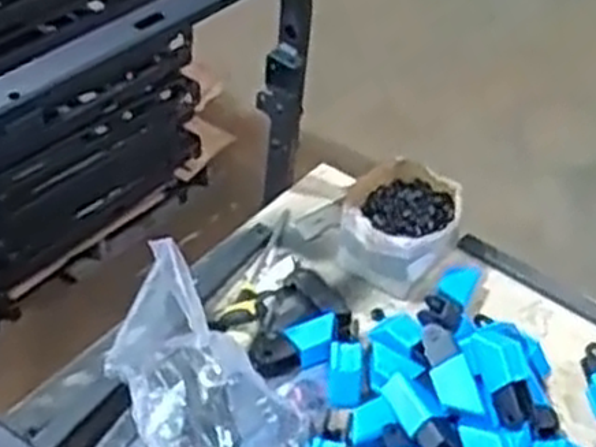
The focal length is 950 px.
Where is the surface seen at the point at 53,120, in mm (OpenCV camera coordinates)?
(-444, -188, 1790)

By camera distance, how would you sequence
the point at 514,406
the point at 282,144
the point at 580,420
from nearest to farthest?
the point at 514,406 → the point at 580,420 → the point at 282,144

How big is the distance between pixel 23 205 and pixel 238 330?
995 millimetres

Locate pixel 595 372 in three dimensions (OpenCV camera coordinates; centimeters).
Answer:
(27.5, 13.9, 85.5)

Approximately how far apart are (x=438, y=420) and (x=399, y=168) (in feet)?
1.096

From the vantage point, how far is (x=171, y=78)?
1935 mm

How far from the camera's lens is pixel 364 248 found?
3.108ft

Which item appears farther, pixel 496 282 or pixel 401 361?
pixel 496 282

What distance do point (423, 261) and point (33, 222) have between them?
1074mm

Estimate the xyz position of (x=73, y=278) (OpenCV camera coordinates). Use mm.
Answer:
(-487, 119, 2126)

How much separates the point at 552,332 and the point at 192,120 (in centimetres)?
126.1

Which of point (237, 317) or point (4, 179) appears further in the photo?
point (4, 179)

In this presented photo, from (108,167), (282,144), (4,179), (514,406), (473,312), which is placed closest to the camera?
(514,406)

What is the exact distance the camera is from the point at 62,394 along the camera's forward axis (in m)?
0.881

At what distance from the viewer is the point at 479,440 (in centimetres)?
74.0

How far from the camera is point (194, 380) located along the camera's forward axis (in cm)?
88.6

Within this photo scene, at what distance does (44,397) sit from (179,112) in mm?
1165

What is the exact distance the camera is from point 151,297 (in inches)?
34.62

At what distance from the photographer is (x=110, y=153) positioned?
1.912 meters

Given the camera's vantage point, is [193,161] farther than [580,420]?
Yes

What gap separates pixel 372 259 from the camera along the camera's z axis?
951mm

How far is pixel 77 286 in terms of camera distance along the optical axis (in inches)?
84.29

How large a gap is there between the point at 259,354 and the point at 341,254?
155 mm
